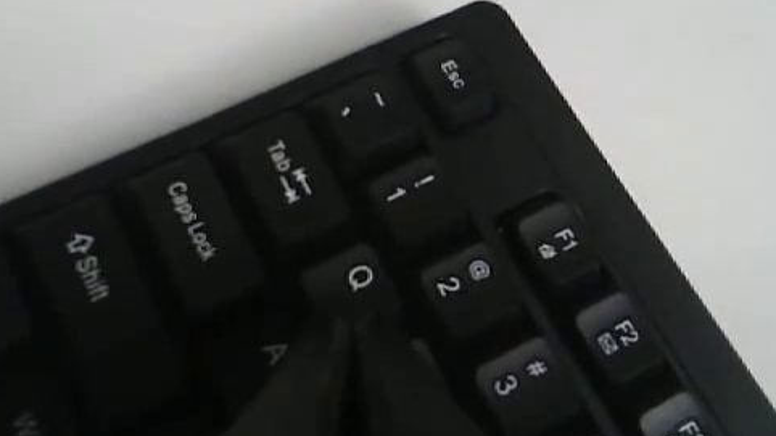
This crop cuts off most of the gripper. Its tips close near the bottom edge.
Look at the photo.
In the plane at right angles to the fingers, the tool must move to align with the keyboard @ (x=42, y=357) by 5 centimetres left and 0 centimetres up.
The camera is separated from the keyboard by 13 centimetres.
